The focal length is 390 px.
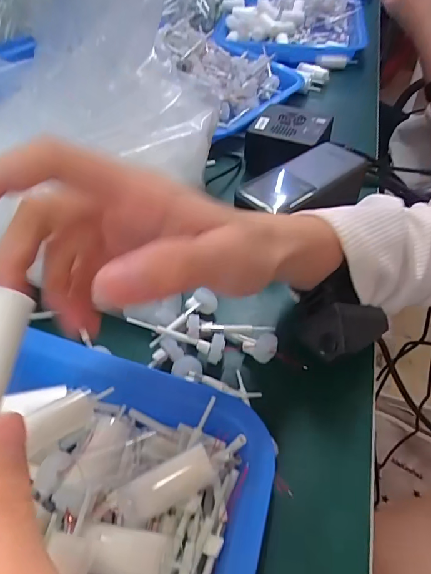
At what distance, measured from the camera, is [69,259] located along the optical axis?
0.19 metres

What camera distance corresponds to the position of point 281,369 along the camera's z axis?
26.7 cm

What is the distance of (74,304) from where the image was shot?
19.7cm

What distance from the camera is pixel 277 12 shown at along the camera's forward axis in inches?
28.66

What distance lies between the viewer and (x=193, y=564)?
0.598ft

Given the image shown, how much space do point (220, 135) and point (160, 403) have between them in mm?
333

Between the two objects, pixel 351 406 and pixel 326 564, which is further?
pixel 351 406

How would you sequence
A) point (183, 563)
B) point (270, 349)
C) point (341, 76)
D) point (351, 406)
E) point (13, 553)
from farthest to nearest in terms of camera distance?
point (341, 76) → point (270, 349) → point (351, 406) → point (183, 563) → point (13, 553)

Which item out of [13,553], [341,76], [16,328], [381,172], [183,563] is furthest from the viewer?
[341,76]

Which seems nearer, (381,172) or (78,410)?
(78,410)

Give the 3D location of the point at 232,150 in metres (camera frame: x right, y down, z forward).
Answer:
(0.020, -0.164, 0.467)

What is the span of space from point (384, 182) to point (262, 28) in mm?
467

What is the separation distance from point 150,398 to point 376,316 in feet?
0.51

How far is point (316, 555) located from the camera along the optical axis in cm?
21.4

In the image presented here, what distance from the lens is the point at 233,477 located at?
0.21 m

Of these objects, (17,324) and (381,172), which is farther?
(381,172)

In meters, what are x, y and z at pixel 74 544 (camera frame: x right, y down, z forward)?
(-0.063, 0.115, 0.174)

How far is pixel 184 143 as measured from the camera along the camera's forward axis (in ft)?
1.10

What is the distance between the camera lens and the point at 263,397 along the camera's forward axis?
0.838 feet

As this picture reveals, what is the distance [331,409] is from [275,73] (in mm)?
493

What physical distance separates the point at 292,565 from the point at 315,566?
12 mm

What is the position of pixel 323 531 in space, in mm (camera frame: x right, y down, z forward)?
(61, 138, 219)

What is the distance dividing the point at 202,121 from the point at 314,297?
0.20 metres
